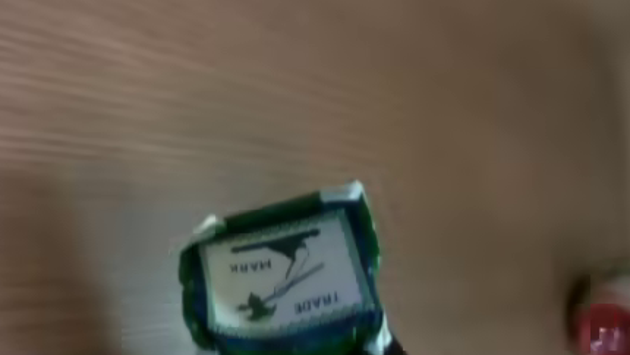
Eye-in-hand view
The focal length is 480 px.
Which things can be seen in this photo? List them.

A green-edged box with a white label, a red object, a brown surface

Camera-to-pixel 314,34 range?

Roughly 18.1 cm.

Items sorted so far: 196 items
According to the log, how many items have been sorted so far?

So far, 196 items have been sorted.

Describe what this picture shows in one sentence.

A small dark green box with a white panel printed with a figure and the words "TRADE MARK" appears upside down over a blurry brown surface, with part of a red object at the right edge.

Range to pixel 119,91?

Roughly 12.5 cm.

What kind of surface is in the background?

A brown, wood-like surface

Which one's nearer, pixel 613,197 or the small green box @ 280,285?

The small green box @ 280,285.

